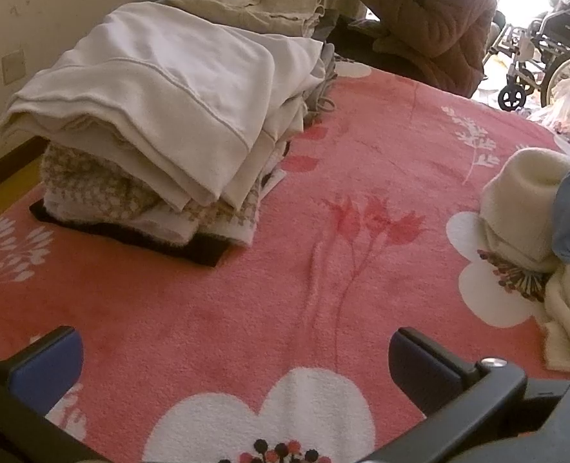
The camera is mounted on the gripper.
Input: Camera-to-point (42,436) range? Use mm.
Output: 64 mm
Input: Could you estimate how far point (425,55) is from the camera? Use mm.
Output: 1162 mm
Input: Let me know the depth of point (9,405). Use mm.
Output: 71 mm
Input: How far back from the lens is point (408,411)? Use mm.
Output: 357 mm
